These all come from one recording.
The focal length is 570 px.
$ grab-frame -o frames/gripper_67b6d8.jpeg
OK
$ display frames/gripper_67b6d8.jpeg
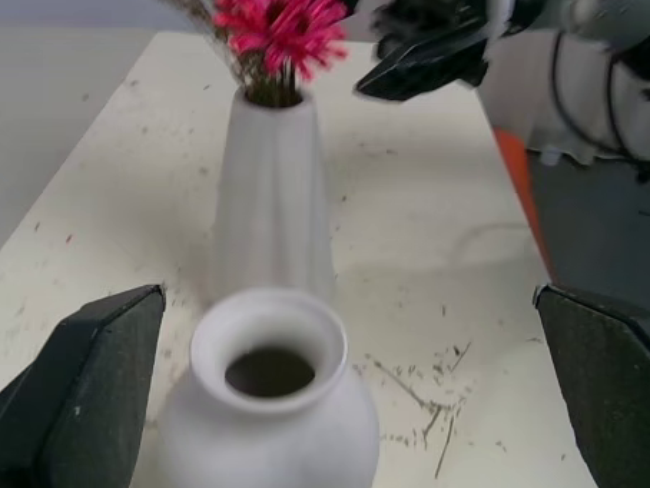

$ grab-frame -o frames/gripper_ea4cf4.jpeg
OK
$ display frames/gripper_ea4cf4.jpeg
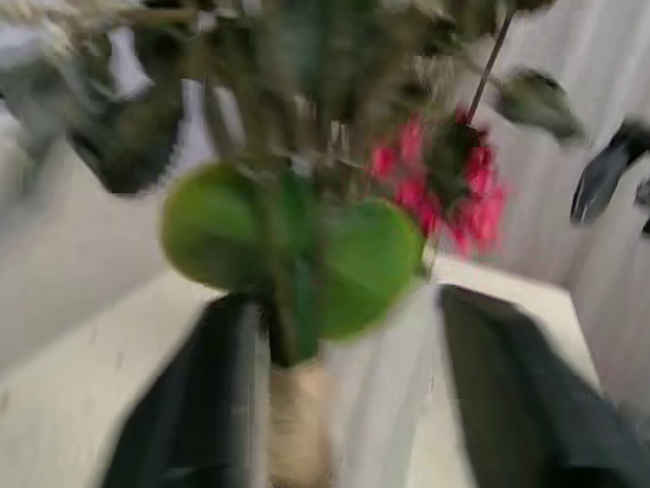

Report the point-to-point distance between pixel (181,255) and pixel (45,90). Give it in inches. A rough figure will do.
I'd say 2 inches.
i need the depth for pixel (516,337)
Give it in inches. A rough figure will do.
It's roughly 3 inches from the lens.
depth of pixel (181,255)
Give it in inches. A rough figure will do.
That's 5 inches.
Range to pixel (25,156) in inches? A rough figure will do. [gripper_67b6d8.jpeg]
18 inches or so.
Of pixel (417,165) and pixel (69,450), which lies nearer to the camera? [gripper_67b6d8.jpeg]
That's pixel (69,450).
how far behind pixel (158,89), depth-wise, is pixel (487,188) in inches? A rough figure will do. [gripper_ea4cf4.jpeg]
I'd say 5 inches.
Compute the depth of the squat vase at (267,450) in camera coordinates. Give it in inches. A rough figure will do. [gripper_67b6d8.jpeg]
Its depth is about 6 inches.
